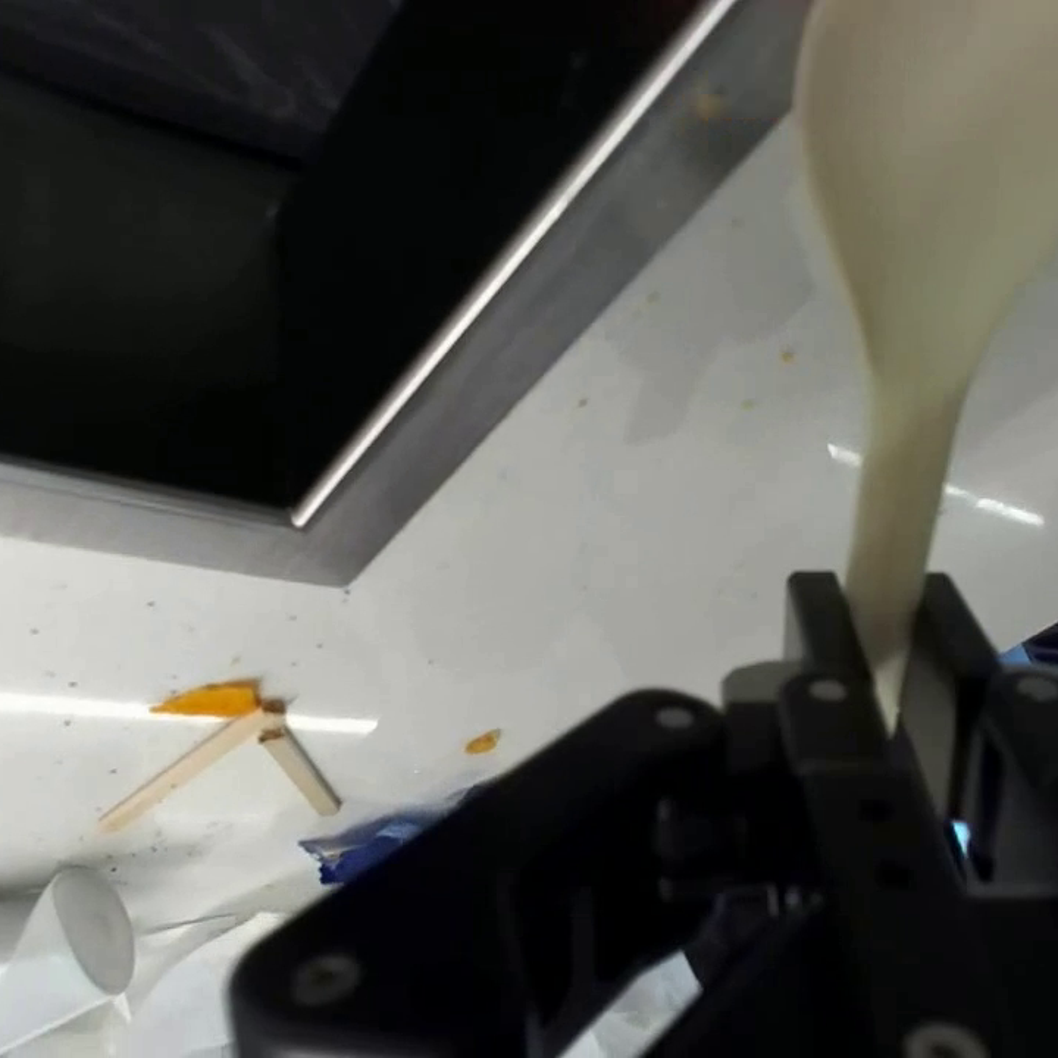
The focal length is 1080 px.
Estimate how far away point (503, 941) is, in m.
0.089
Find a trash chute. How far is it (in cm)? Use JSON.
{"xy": [509, 353], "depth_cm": 16.1}
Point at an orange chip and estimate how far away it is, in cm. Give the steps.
Pixel: (213, 698)
Endpoints: (152, 714), (262, 694)
Span in the image = sqrt((262 - 152)^2 + (714 - 694)^2) = 112 px
Actual span: about 2.3 cm
Depth = focal length * actual span / span in the image = 1080 * 2.3 / 112 = 22.2 cm
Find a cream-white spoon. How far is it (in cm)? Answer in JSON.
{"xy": [954, 162], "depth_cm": 12.9}
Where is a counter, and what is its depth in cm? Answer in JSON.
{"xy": [573, 617], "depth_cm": 24.0}
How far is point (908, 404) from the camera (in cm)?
14.3
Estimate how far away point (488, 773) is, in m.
0.309
